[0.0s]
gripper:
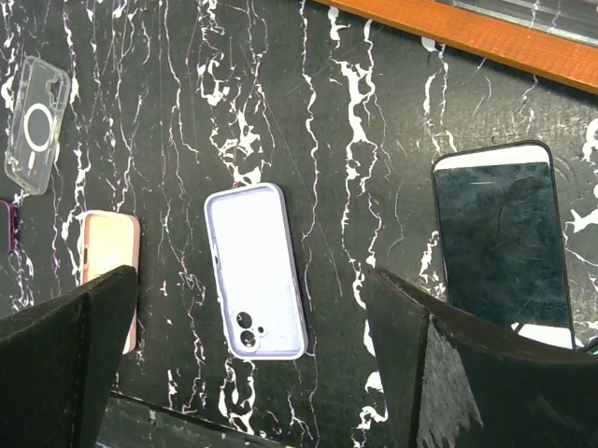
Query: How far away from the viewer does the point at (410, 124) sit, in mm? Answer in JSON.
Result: {"answer_mm": 298}
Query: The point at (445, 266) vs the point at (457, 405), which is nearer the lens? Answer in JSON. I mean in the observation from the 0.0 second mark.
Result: {"answer": "point at (457, 405)"}
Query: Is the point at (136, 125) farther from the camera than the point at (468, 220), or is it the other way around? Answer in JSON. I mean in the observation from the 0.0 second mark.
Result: {"answer": "point at (136, 125)"}
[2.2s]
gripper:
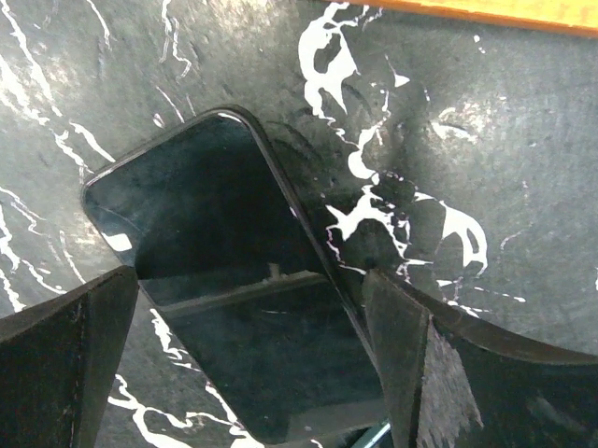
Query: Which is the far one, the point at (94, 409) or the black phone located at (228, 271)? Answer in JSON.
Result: {"answer": "black phone located at (228, 271)"}
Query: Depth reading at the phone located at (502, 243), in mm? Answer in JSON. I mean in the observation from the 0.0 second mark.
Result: {"answer_mm": 281}
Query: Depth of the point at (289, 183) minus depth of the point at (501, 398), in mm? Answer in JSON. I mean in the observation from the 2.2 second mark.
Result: {"answer_mm": 72}
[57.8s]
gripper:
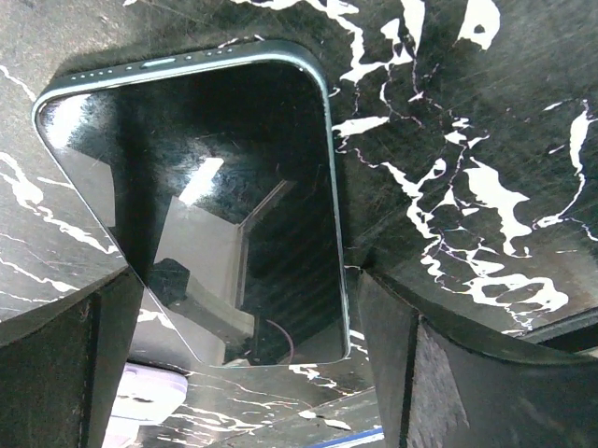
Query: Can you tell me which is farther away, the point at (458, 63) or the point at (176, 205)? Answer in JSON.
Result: {"answer": "point at (176, 205)"}
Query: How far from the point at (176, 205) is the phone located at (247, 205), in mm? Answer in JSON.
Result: {"answer_mm": 21}
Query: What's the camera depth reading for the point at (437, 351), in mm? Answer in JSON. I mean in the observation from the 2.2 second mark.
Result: {"answer_mm": 89}
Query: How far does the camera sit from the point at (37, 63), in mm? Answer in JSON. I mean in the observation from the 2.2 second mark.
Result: {"answer_mm": 125}
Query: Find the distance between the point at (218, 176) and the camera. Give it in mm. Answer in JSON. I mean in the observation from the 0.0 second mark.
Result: {"answer_mm": 367}
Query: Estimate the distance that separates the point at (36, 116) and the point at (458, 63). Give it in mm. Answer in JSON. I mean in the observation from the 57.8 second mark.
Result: {"answer_mm": 98}
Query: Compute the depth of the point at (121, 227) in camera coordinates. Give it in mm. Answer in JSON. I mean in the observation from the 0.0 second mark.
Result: {"answer_mm": 419}
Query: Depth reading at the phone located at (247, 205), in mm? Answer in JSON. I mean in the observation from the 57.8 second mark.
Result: {"answer_mm": 114}
